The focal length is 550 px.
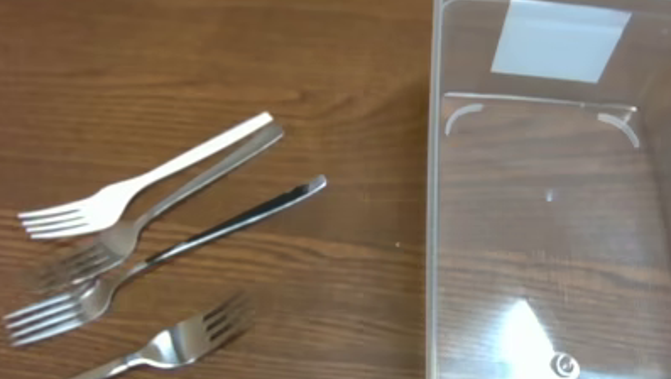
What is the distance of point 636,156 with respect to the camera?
1.244ft

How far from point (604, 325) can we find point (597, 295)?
0.020m

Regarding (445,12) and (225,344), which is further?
(445,12)

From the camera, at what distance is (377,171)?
1.257ft

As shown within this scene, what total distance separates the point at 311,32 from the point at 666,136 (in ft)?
0.935

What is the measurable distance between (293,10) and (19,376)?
1.055 ft

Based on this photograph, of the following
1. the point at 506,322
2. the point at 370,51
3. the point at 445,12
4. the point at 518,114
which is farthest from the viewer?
the point at 370,51

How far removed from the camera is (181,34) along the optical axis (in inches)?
18.11

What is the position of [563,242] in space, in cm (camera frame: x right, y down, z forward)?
(15.2, 3.5, 34.7)

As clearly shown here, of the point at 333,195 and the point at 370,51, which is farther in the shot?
the point at 370,51

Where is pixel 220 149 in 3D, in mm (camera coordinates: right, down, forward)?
(-77, -26, 397)

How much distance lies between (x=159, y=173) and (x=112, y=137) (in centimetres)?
4.9

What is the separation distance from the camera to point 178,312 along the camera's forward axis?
1.106 ft

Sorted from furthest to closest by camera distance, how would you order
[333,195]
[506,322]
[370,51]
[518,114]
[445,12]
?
[370,51]
[518,114]
[333,195]
[445,12]
[506,322]

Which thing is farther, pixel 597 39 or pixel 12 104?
pixel 12 104

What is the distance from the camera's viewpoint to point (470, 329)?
0.320 m

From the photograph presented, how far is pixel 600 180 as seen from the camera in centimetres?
37.1

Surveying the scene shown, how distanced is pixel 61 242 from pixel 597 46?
370 mm

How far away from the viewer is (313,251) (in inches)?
13.91

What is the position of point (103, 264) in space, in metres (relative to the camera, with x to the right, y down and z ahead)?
(-0.138, 0.047, 0.354)

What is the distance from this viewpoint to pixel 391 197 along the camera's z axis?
1.219 feet

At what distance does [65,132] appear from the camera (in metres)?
0.413

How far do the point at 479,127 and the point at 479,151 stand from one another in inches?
0.84
